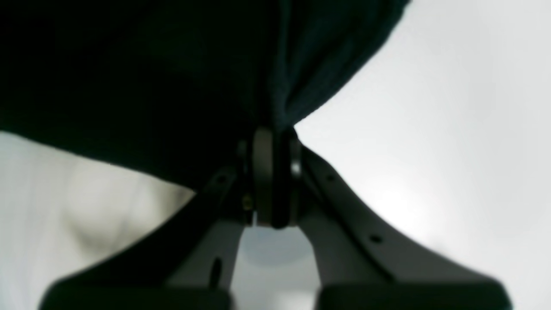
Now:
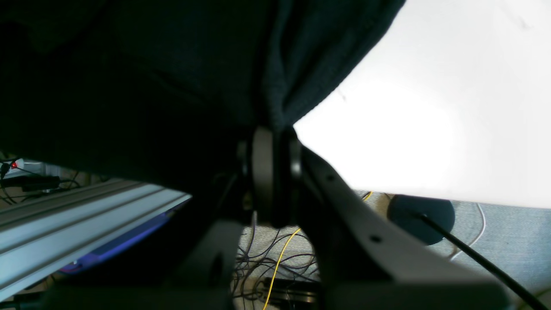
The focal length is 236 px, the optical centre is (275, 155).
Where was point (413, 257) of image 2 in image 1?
on the gripper
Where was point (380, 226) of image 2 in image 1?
on the gripper
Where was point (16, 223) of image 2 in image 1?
out of view
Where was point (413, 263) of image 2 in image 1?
on the gripper
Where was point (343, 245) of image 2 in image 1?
on the gripper
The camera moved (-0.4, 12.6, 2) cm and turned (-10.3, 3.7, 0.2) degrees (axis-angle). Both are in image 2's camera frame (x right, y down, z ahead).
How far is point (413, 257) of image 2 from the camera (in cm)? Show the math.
Same point in image 1: it moves with the camera, so can't triangulate
Depth by eye ≈ 5.0 cm
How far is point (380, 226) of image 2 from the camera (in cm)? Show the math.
Same point in image 1: it moves with the camera, so can't triangulate
Depth by eye ≈ 5.8 cm
